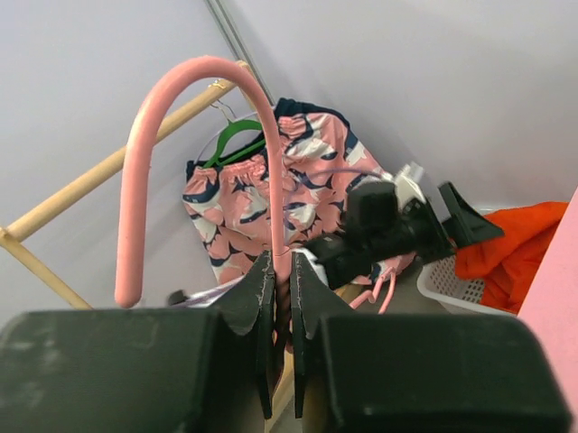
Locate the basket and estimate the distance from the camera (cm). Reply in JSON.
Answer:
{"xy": [442, 280], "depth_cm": 71.5}

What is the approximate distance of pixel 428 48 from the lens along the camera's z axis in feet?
2.045

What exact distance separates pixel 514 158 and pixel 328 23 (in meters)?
0.447

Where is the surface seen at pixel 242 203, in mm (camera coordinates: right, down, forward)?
(-109, -29, 810)

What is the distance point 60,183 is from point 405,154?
72.4cm

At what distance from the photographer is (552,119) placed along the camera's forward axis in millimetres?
574

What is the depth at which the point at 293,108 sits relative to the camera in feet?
2.381

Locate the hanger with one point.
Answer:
(145, 172)

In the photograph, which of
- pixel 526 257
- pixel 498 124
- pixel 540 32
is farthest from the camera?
pixel 498 124

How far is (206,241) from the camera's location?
0.866 meters

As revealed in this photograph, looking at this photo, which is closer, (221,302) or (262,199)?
(221,302)

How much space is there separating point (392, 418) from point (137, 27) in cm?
89.2

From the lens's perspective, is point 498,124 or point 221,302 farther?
point 498,124

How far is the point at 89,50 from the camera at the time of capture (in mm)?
691

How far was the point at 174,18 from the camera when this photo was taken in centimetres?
79.2

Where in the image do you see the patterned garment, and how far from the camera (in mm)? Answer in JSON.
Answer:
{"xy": [310, 184], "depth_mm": 796}

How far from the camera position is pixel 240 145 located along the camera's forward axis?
31.41 inches

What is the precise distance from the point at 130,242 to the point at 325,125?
0.675m

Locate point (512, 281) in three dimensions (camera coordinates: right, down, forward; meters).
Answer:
(0.383, 0.113, 0.603)

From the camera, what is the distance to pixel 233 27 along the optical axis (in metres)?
0.862
